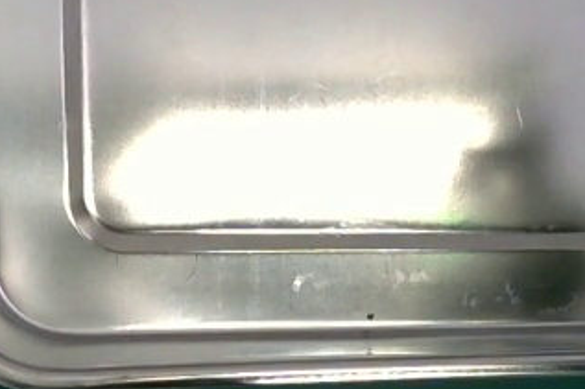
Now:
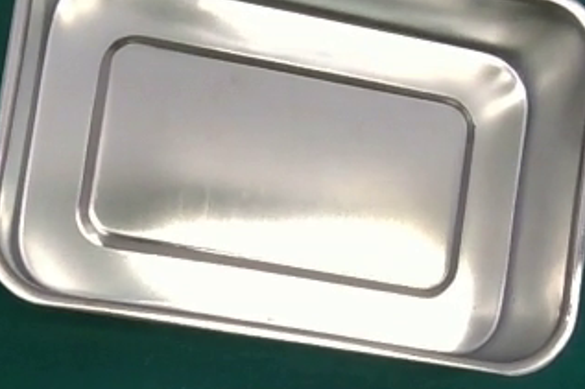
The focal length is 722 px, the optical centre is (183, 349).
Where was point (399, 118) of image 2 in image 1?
out of view
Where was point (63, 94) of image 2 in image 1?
[12, 17]
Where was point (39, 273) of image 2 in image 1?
[25, 302]
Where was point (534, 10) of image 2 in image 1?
out of view
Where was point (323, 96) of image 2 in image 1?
out of view
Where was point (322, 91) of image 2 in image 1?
out of view
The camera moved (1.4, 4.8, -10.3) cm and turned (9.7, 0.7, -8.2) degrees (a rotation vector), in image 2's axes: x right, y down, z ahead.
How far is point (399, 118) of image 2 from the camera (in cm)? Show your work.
In image 1: out of view, so can't triangulate
Depth by eye: about 33.2 cm
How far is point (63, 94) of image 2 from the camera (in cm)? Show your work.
In image 1: (12, 17)
Lens distortion: small
Corrected for the turn = (12, 17) rotated by (-9.7, -0.7, 8.2) degrees = (51, 135)
Parallax in y = 135 - 94 = 41 px
Pixels from centre = 135 - 349 = -214 px
Depth = (focal length * move down - pixels from centre * move ahead) / parallax = (722 * 4.8 - (-214) * (-10.3)) / 41 = (3465.6 - 2204.2) / 41 = 1261.4 / 41 = 30.8 cm
